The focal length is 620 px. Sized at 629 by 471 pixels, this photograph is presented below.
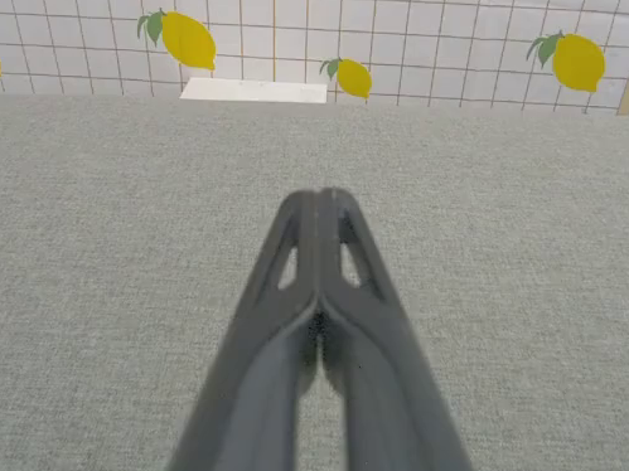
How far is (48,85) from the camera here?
973 millimetres

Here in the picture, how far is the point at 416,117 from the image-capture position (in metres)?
0.422

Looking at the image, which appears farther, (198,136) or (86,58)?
(86,58)

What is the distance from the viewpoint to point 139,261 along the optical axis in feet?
0.947

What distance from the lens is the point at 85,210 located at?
0.320 m

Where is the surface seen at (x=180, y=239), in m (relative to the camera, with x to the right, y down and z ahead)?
(-0.066, 0.001, 0.303)

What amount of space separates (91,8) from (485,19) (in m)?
0.590

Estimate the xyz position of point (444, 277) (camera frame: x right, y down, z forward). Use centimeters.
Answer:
(5.9, 1.8, 28.5)

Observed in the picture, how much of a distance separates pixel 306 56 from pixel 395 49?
135mm

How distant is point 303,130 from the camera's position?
400 millimetres

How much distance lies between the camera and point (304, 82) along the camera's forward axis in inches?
37.45

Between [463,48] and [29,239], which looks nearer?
[29,239]

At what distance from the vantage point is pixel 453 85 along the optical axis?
0.944 meters

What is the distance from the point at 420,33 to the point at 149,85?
0.432 m

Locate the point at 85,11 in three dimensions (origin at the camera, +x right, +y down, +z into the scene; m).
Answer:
(-0.349, -0.340, 0.890)

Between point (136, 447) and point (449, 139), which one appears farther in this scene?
point (449, 139)

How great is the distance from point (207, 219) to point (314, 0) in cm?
65.1

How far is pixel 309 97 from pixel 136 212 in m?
0.647

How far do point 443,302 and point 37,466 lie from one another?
0.553 ft

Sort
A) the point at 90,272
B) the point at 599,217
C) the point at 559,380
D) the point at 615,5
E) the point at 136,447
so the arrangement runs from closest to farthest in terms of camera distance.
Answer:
the point at 136,447 → the point at 559,380 → the point at 90,272 → the point at 599,217 → the point at 615,5

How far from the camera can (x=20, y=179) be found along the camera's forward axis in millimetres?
344

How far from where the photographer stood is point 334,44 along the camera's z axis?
0.911m

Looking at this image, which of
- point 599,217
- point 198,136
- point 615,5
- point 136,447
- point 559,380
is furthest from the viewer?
point 615,5
